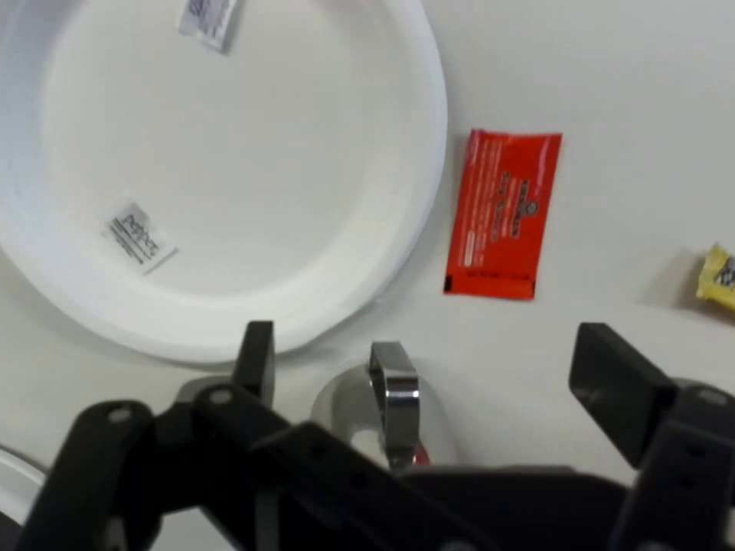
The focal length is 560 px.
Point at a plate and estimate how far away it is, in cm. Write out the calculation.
Pixel: (206, 180)
Opposite edges: (199, 40), (199, 361)
Size in pixels = 361 - 40 = 321 px
Real size: about 15.7 cm
Depth = focal length * real size / size in pixels = 560 * 15.7 / 321 = 27.4 cm
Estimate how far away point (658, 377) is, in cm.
12.7
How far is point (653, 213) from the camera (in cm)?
29.0
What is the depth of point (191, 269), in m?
0.295
